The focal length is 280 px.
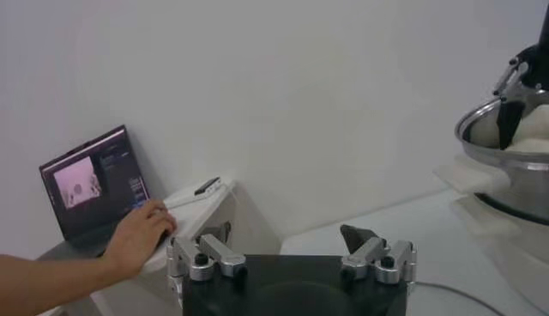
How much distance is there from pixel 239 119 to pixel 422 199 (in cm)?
47.6

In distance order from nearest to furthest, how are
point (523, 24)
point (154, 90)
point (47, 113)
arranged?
point (523, 24) < point (154, 90) < point (47, 113)

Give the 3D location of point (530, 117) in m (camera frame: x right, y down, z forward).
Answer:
(0.348, -0.057, 0.382)

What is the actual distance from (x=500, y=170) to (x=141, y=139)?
770 mm

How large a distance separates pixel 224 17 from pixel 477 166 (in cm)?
57.1

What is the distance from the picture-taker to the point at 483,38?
1.820 ft

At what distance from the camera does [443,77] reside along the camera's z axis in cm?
58.9

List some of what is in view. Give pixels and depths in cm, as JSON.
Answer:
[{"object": "laptop", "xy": [96, 185], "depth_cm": 79.5}]

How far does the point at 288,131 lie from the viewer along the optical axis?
68.6cm

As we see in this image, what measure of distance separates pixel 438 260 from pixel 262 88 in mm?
496

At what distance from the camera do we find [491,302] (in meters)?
0.372

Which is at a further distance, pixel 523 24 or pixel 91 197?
pixel 91 197

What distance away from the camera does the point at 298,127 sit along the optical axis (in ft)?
2.225

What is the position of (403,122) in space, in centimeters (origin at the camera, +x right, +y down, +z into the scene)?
(28.6, -8.2, 63.0)

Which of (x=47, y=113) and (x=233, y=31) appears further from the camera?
(x=47, y=113)

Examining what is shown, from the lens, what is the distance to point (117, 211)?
0.792 meters

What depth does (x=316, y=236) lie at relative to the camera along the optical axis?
701 millimetres

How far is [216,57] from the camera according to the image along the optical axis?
66.5 centimetres
